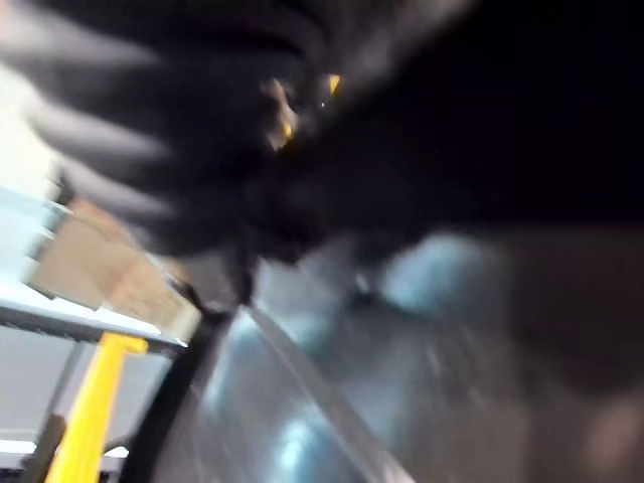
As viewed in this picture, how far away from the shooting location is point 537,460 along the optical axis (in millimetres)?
80

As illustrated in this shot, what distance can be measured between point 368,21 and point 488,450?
5.00 inches

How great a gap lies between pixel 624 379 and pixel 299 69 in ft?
0.33

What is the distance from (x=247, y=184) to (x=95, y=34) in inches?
1.78

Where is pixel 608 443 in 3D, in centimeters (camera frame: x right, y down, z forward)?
(7.0, 4.3, 7.3)

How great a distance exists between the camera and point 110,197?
0.06 meters

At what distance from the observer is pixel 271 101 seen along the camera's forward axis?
0.219 ft

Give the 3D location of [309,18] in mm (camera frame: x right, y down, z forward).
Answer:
(0, -45, 60)

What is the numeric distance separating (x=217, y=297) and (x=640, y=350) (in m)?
0.12

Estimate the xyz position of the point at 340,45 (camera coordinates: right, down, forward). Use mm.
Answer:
(8, -50, 76)

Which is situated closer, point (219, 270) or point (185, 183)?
point (185, 183)

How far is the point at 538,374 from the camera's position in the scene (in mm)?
84

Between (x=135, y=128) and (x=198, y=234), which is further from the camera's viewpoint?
(x=198, y=234)

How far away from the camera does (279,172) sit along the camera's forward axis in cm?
9.8

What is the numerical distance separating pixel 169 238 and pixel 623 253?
0.11 metres

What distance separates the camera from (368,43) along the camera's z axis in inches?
4.20

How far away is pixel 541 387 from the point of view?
82 mm

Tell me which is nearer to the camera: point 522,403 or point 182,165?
point 182,165

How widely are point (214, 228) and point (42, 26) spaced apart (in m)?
0.05

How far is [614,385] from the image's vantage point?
0.242 feet

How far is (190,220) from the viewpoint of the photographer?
0.241 ft
